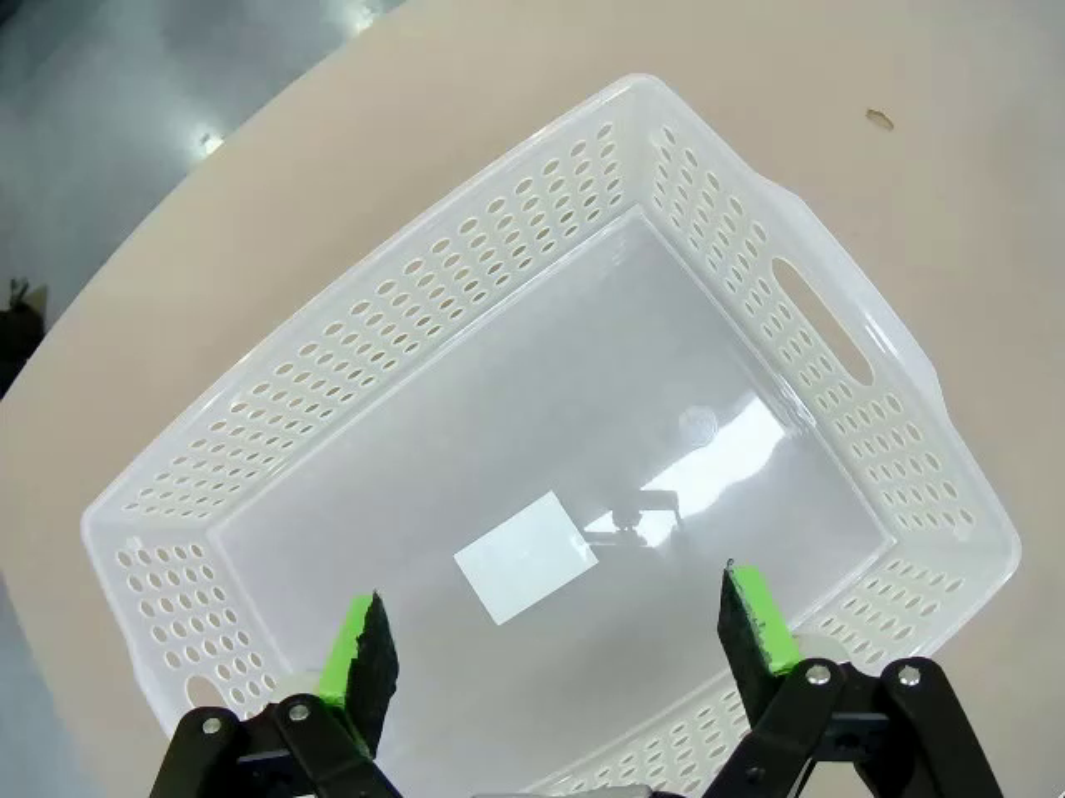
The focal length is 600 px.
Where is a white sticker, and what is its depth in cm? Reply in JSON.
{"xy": [534, 552], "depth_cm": 24.1}
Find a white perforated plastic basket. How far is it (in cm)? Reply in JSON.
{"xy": [578, 336], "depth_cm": 25.1}
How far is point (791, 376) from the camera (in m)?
0.231
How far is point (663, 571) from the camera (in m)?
0.233
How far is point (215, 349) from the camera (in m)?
0.274
